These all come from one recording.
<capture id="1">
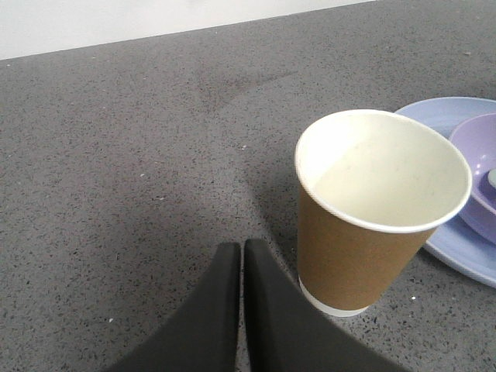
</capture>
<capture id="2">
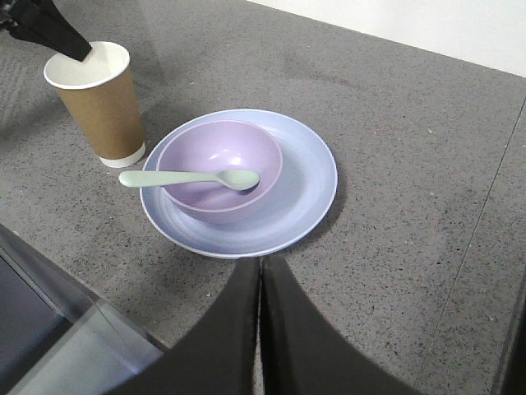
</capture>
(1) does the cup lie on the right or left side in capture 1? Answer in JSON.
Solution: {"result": "right"}
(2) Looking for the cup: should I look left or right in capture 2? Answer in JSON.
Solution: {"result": "left"}
